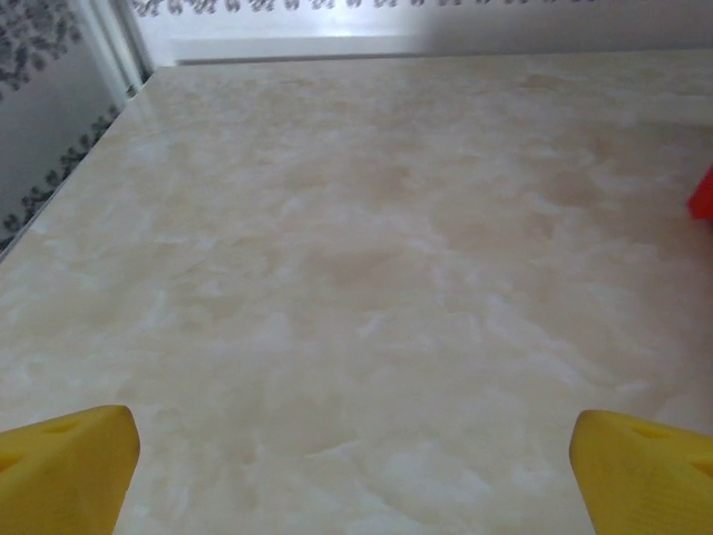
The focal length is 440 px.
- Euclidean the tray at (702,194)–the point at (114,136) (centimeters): 41
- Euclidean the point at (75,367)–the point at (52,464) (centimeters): 17
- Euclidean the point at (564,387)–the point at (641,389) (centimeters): 3
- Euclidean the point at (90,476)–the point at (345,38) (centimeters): 45
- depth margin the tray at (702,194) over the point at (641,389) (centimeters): 6
